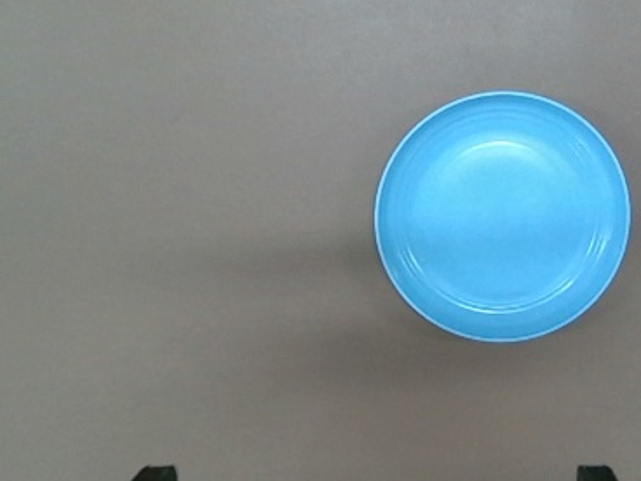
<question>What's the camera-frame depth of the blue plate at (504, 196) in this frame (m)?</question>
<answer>0.536 metres</answer>
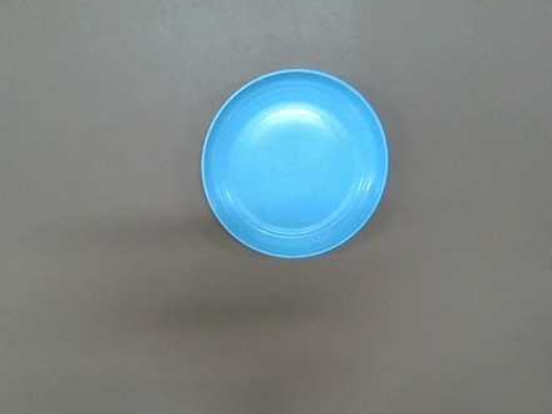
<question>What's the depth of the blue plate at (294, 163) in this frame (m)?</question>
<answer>0.529 metres</answer>
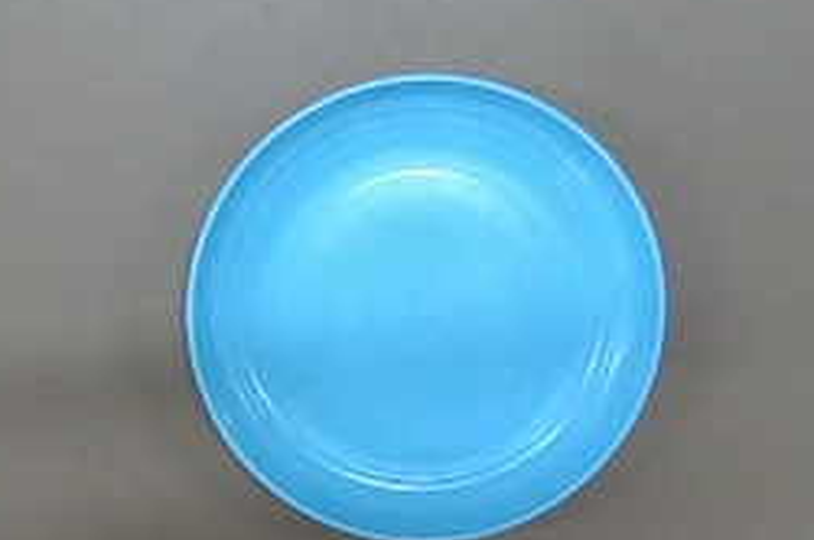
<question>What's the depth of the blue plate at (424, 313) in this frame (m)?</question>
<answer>0.538 metres</answer>
